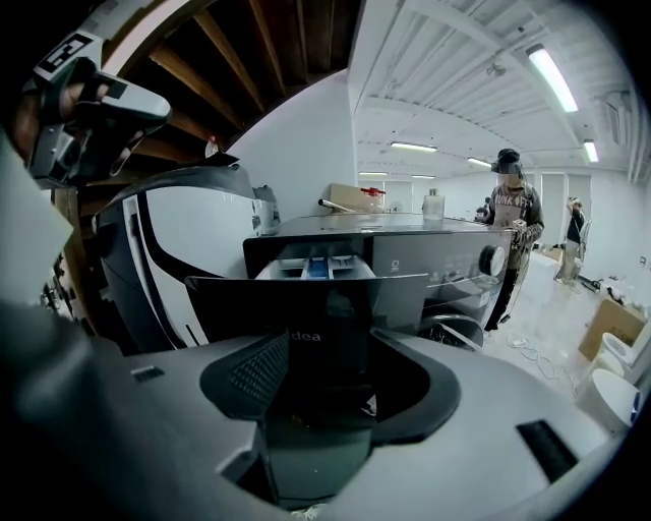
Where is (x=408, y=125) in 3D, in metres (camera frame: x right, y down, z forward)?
(1.631, -2.595, 2.303)

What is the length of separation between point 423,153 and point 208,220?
202.49 inches

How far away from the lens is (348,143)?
141.0 centimetres

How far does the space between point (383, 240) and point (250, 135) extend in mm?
1808

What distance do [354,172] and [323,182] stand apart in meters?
0.351

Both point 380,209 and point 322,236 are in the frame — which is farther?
point 380,209

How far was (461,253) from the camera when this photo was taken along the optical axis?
223 mm

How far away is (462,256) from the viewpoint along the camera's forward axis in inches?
8.86

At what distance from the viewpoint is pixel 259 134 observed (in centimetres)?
125.9

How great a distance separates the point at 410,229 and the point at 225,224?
18.38 inches

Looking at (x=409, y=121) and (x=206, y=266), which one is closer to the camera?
(x=206, y=266)

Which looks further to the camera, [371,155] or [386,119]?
[371,155]

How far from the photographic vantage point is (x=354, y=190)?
1.525 metres

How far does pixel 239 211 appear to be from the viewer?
450 mm

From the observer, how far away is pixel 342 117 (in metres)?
1.301

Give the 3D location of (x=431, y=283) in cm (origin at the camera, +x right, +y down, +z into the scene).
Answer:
(17.9, 4.7, 23.0)

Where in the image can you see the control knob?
[495,259]

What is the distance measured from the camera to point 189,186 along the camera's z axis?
0.310m
